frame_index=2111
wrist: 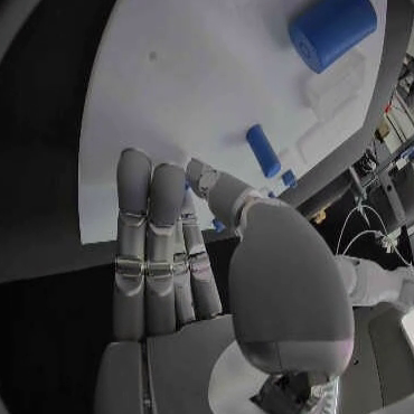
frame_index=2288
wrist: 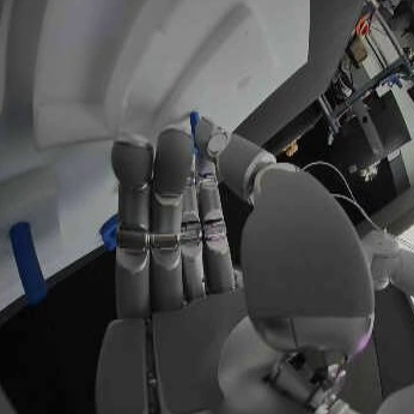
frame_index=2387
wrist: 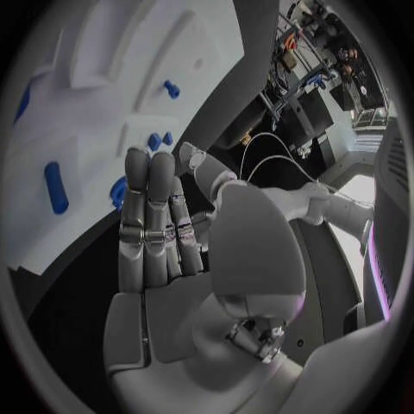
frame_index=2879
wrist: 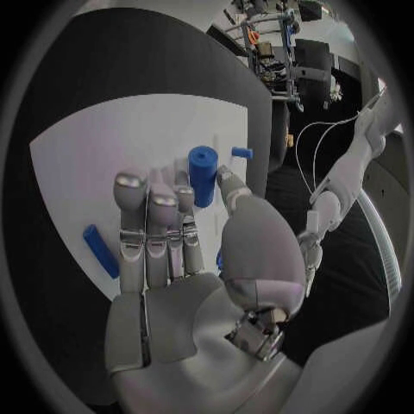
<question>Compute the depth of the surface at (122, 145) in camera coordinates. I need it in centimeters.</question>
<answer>8.8 centimeters</answer>
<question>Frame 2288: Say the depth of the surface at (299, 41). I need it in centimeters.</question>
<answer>11.0 centimeters</answer>
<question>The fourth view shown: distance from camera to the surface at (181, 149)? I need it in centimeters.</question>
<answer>14.1 centimeters</answer>
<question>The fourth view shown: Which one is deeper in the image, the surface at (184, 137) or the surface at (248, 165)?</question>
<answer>the surface at (248, 165)</answer>
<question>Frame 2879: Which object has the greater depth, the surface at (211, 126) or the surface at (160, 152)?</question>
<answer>the surface at (211, 126)</answer>
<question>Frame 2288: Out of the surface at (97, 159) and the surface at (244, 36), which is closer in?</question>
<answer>the surface at (244, 36)</answer>
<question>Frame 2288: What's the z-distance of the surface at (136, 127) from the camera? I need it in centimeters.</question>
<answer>10.8 centimeters</answer>
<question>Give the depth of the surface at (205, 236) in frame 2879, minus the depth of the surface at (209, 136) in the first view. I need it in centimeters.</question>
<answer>10.2 centimeters</answer>
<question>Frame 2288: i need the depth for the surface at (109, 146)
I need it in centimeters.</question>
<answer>10.5 centimeters</answer>
